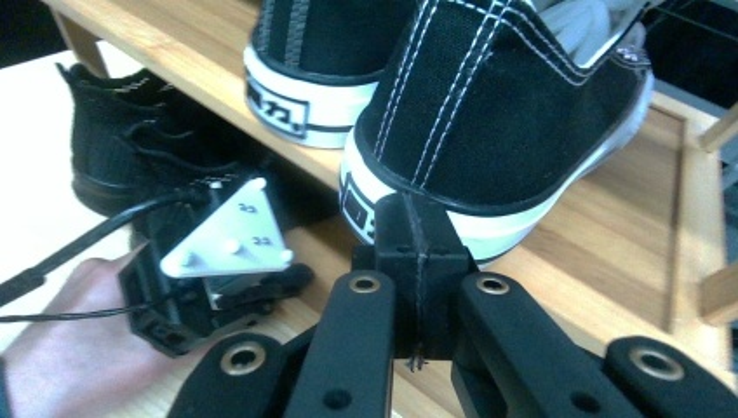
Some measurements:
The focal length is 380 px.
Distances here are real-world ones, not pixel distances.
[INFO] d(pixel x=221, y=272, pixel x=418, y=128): 10.4 cm.
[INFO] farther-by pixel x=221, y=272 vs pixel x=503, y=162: 4.1 cm.
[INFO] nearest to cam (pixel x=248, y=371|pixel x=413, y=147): Pixel x=248, y=371.
